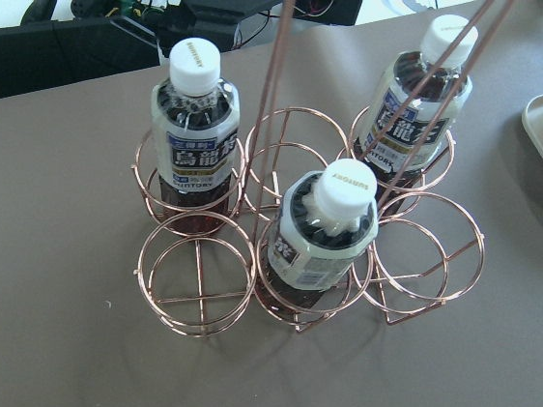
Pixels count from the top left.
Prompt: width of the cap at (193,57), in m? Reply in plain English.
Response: The width of the cap at (193,57) is 0.030 m.

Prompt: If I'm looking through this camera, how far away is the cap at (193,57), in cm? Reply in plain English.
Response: The z-distance from the camera to the cap at (193,57) is 27.3 cm.

